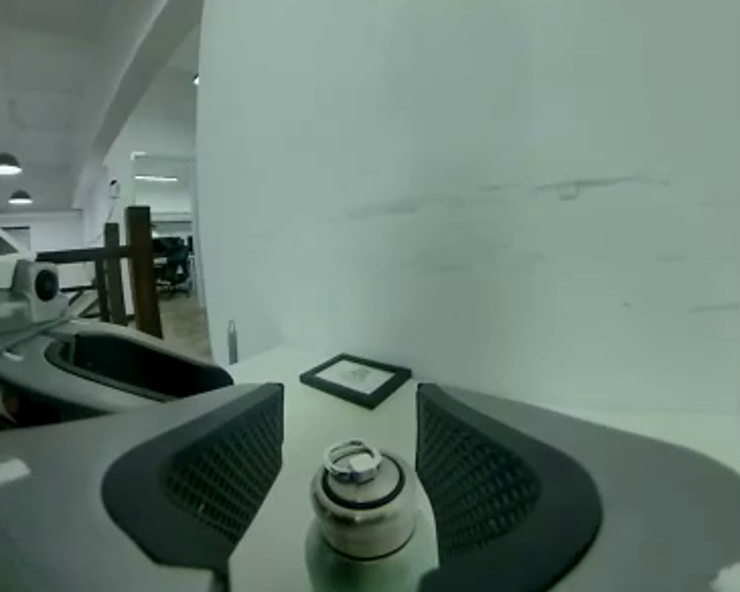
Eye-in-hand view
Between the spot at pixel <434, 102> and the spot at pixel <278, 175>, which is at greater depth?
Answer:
The spot at pixel <278, 175>
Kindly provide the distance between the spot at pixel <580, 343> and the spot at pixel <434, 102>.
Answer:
38.4 centimetres
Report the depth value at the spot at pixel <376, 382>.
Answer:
49.1 centimetres
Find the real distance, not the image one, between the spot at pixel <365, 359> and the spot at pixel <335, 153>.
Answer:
38.4 centimetres
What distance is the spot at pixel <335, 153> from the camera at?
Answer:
50.6 centimetres
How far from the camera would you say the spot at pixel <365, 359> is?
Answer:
57.1 centimetres
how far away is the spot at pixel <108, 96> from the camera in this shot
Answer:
158.1 centimetres
